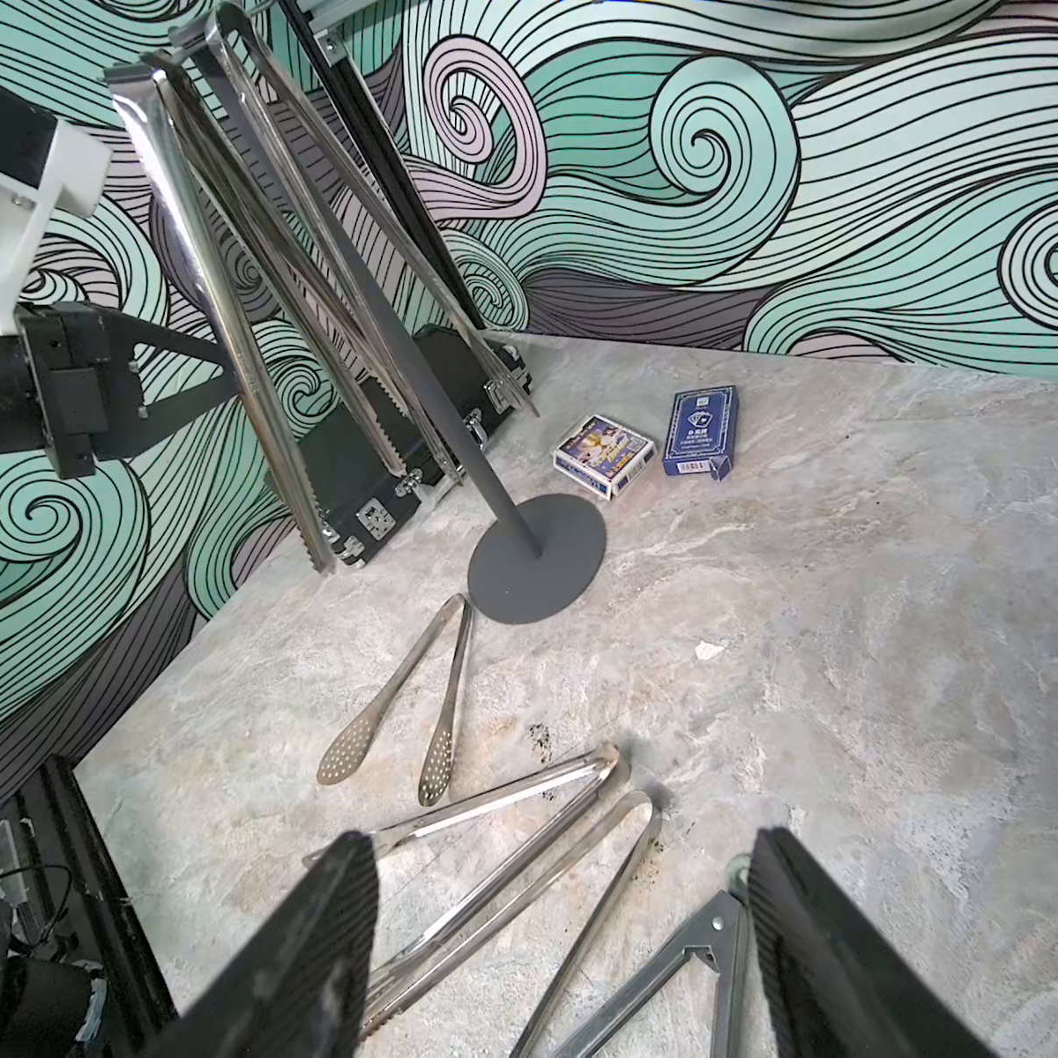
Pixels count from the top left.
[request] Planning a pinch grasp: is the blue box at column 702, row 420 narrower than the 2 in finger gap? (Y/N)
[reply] N
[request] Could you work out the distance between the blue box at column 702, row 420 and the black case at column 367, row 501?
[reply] 14.2 in
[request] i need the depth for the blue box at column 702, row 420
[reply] 22.8 in
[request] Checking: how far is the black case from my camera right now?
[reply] 25.5 in
